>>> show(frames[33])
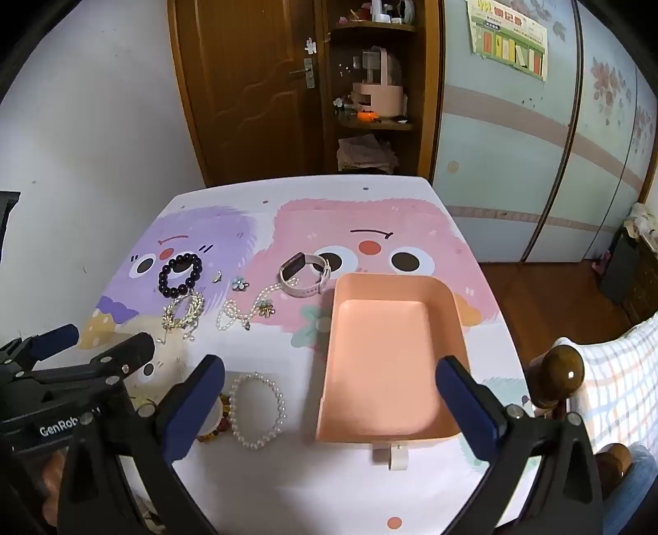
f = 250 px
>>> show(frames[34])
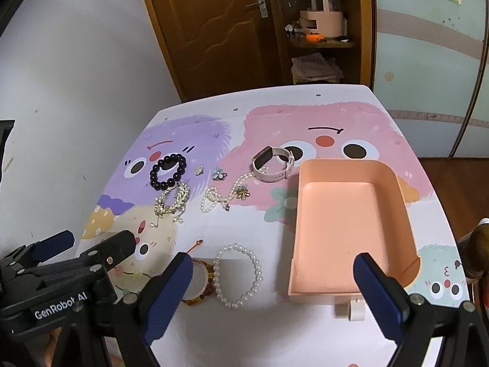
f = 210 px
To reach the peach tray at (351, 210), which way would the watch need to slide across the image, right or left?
Right.

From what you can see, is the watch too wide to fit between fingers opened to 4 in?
No.

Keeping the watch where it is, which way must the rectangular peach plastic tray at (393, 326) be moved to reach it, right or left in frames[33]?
Left.

